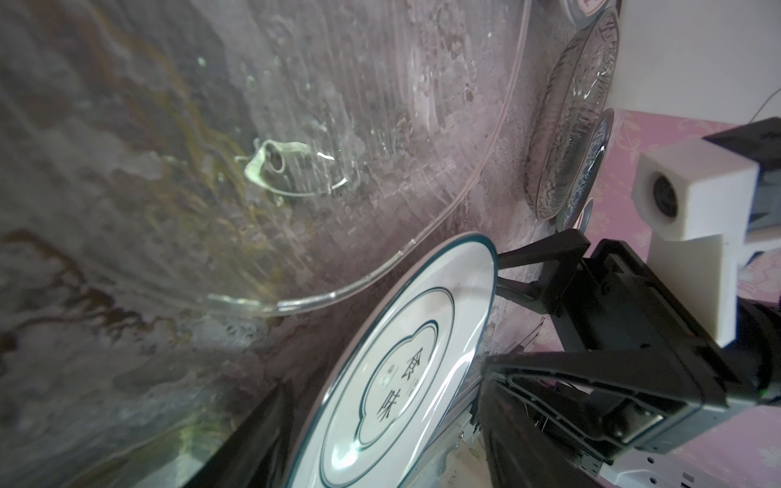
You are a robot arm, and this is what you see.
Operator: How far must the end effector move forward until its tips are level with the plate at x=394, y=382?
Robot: 4.1 cm.
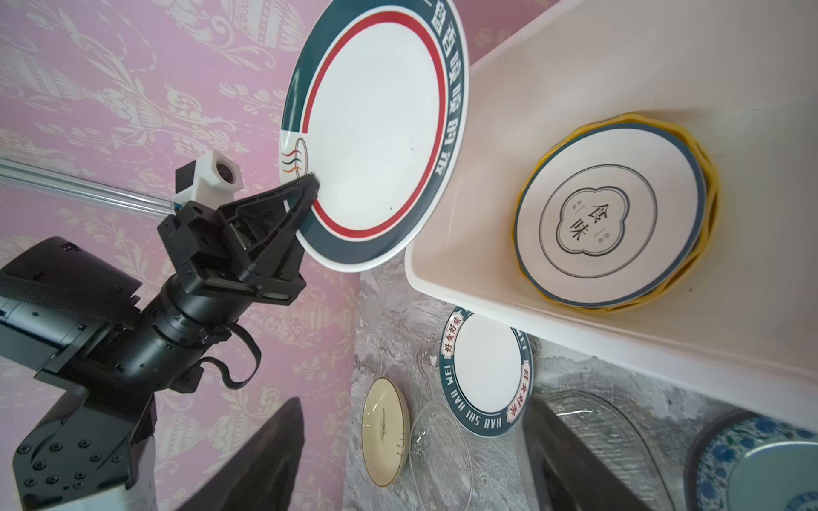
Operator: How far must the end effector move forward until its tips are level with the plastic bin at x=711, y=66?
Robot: 19.1 cm.
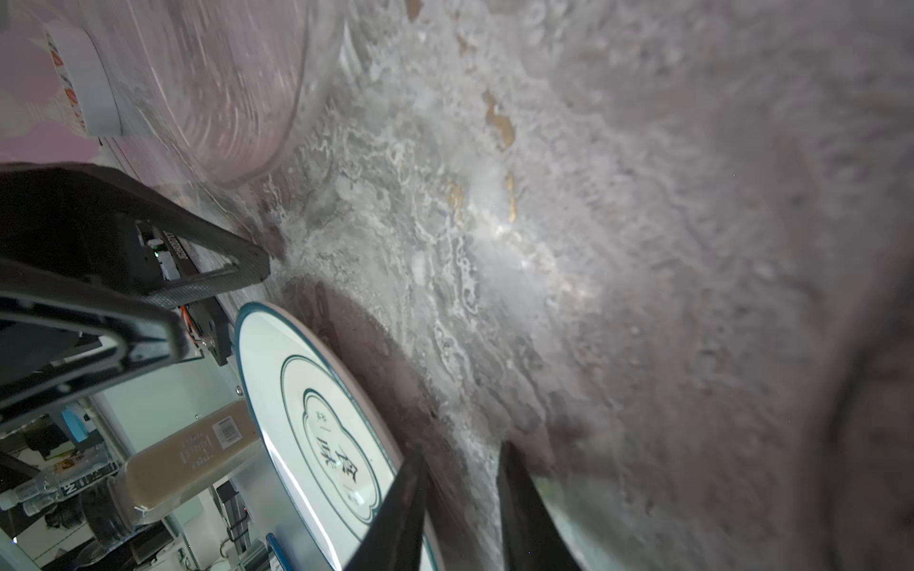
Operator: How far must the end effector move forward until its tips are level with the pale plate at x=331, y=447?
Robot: 5.5 cm.
